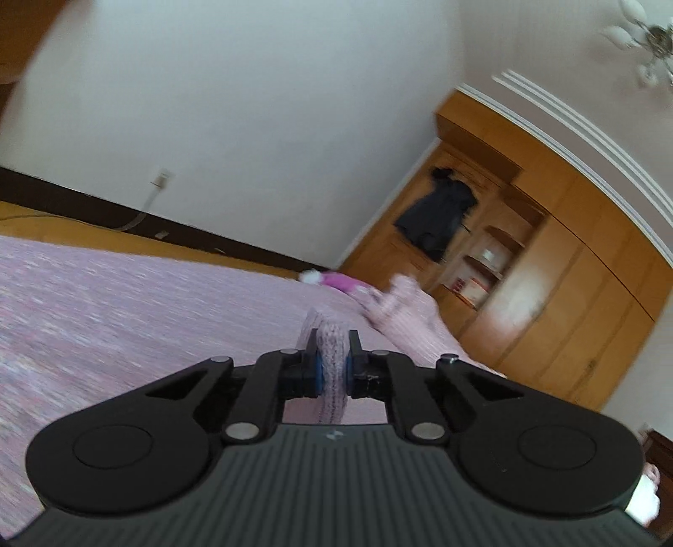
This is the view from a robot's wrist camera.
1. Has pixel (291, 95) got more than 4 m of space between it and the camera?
nope
